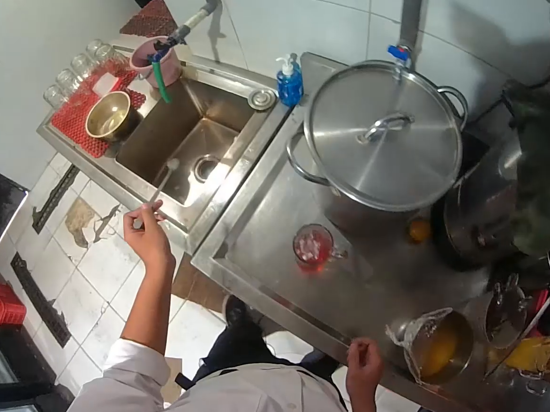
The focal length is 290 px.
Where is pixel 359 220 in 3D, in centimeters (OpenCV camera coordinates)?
(22.0, 4.0, 73.7)

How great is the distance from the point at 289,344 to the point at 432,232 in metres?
1.132

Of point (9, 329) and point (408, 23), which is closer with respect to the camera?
point (408, 23)

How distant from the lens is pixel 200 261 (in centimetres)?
68.7

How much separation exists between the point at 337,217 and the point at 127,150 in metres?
0.739

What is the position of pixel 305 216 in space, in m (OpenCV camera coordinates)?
(0.078, 0.026, 0.737)

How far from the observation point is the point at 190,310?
4.780 feet

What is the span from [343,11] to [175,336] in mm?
1596

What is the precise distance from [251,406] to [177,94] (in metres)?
1.053

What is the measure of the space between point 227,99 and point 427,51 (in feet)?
2.968

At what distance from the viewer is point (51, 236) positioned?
1699 millimetres

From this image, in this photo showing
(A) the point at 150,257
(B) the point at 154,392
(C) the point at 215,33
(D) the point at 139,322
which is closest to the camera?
(B) the point at 154,392

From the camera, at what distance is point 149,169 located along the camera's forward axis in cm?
103.4

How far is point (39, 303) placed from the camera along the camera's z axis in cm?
152.6

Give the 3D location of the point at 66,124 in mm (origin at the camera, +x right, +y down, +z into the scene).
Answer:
(-838, -334, 937)

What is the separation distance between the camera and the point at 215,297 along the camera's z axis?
144.4cm

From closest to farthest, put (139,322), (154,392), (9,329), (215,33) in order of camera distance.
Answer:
(154,392) → (139,322) → (215,33) → (9,329)

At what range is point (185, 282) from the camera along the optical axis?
1.522m

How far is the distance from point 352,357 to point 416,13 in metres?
0.585

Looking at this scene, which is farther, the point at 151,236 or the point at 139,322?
the point at 151,236

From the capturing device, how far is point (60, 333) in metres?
1.452

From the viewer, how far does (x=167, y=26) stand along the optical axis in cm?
111.4
